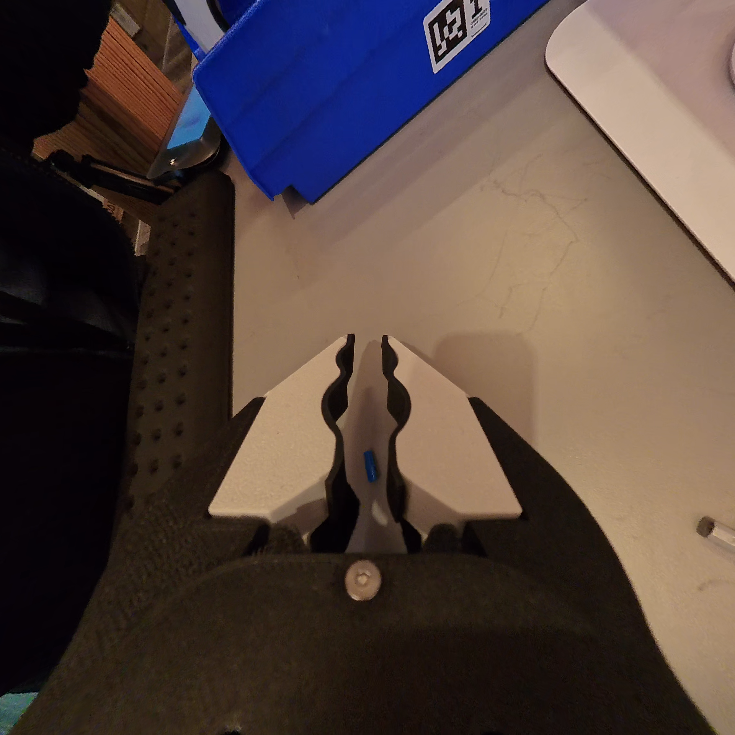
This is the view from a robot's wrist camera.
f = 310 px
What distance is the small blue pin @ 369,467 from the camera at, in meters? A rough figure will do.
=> 0.17
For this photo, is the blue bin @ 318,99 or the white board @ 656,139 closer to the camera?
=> white board
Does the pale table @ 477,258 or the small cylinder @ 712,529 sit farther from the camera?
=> pale table
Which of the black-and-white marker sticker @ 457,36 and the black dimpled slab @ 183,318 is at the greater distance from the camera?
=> black dimpled slab
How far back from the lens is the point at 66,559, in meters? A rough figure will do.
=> 0.20
